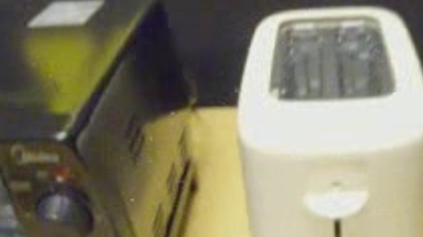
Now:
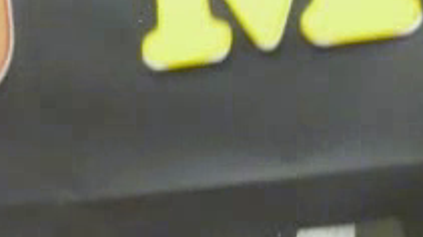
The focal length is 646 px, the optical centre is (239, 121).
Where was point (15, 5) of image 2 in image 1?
out of view
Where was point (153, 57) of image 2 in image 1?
out of view
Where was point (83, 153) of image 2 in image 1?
out of view
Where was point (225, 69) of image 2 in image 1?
out of view
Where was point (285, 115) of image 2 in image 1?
out of view
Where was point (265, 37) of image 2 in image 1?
out of view
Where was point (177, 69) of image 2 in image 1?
out of view
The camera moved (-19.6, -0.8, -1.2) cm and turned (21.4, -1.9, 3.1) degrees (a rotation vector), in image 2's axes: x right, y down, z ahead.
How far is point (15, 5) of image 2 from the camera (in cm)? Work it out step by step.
Same point in image 1: out of view, so can't triangulate
Depth by eye ≈ 81.0 cm
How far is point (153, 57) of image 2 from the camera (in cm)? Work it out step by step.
Same point in image 1: out of view, so can't triangulate
Depth by eye ≈ 81.2 cm
